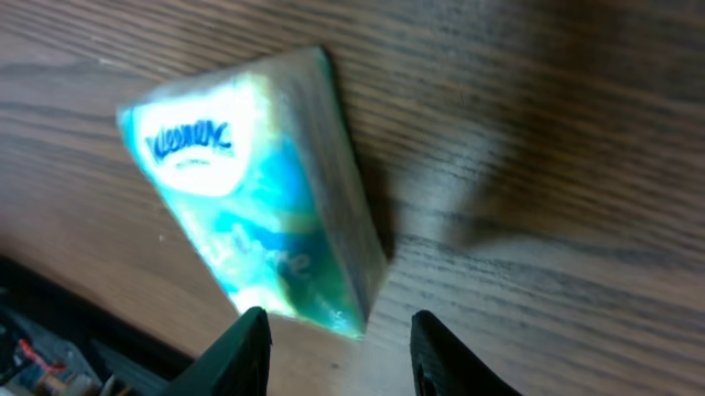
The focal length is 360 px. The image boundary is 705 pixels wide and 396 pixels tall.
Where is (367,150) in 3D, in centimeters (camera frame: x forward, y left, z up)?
(9.7, -0.5, 1.3)

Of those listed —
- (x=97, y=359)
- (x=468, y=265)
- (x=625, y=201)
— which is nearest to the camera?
(x=625, y=201)

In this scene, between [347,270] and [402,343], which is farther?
[402,343]

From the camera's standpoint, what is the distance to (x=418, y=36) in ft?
0.25

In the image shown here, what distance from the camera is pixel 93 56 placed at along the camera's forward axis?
0.12 m

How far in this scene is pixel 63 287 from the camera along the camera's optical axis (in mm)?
271

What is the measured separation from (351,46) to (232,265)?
0.06 meters

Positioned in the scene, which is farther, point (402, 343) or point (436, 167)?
point (402, 343)

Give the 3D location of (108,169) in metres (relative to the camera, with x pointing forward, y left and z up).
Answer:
(0.155, 0.105, 0.012)

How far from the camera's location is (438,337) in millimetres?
76

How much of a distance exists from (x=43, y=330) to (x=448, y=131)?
12.26 inches

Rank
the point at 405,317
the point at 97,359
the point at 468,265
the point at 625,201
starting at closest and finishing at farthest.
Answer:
the point at 625,201 → the point at 468,265 → the point at 405,317 → the point at 97,359

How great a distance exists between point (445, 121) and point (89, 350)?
29.3cm

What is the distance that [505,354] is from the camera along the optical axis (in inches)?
4.70

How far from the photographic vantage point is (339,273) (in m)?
0.09

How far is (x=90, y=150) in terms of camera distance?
0.15 meters

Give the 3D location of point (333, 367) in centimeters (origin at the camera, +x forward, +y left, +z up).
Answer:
(17.1, 0.8, -8.3)

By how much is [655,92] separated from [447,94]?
0.125 feet

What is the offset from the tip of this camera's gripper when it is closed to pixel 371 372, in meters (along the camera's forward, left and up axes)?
(0.065, -0.010, -0.044)

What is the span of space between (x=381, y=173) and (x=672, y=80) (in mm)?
62

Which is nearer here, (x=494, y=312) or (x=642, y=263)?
(x=642, y=263)

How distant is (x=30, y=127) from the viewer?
0.530ft

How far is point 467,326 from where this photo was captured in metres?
0.12

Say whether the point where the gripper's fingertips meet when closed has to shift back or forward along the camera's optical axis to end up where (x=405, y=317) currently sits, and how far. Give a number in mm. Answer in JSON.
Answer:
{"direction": "forward", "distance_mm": 34}

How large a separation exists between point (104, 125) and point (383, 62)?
0.388 feet

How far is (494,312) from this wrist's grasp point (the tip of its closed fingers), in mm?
48

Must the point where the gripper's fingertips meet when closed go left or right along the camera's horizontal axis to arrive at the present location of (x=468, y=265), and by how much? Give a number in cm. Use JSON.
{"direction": "right", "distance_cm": 3.5}
